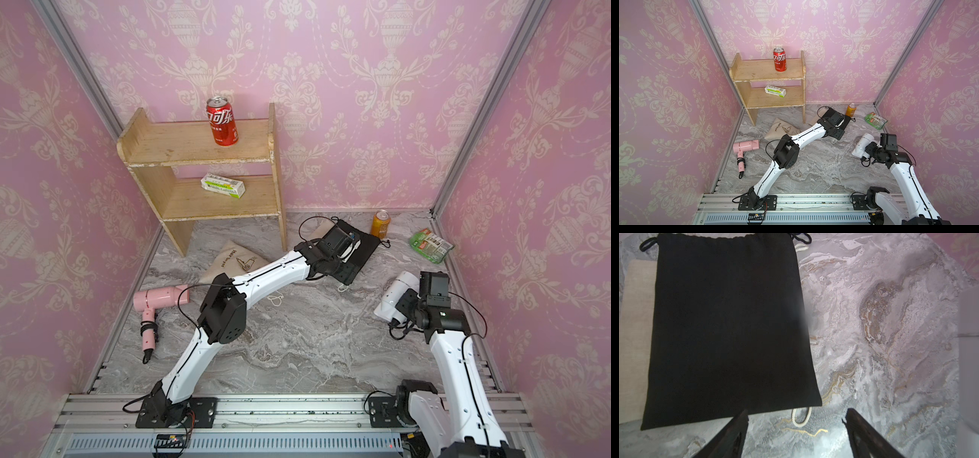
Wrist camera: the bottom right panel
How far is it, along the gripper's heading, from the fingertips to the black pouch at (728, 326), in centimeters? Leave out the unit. 9.8
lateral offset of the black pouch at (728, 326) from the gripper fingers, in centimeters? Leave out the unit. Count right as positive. -9.2
